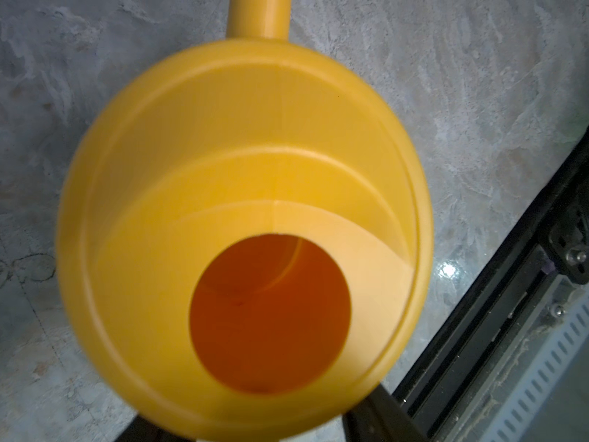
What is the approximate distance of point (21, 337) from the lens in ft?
0.448

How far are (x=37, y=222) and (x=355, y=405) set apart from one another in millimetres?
194

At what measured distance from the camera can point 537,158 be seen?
25.2 cm

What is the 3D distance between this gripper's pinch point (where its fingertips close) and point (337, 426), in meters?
0.155

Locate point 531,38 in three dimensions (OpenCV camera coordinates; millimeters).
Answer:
(209, -152, 245)

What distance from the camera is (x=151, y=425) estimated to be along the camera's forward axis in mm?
57

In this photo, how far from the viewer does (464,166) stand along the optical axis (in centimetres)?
22.9

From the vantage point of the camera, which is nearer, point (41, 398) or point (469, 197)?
point (41, 398)

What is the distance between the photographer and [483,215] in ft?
0.777

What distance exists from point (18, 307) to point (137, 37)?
176 mm

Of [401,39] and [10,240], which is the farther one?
[401,39]

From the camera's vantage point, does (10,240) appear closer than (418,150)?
Yes

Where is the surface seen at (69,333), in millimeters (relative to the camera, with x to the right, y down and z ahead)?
(-145, 68, 144)

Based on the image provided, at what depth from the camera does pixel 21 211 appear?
0.443ft

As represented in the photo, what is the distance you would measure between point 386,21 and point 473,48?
83mm

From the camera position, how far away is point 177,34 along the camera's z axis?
158 millimetres

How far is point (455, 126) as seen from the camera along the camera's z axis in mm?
225

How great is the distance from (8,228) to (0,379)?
8.8 centimetres

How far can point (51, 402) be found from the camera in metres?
0.142

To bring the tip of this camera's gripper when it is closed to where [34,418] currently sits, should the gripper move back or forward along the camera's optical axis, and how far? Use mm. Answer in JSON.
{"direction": "forward", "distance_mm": 45}

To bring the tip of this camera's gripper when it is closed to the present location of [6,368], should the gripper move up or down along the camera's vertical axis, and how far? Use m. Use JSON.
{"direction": "down", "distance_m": 0.034}

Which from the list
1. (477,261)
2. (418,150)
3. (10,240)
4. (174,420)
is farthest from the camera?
(477,261)

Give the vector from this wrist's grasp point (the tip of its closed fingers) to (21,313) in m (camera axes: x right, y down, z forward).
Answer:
(-0.160, 0.002, 0.042)

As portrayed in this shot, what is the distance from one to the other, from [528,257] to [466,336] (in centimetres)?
9.2

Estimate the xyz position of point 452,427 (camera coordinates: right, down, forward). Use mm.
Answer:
(138, 170, 230)

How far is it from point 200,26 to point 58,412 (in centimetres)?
25.5

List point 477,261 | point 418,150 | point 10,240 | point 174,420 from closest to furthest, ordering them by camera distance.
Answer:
point 174,420, point 10,240, point 418,150, point 477,261
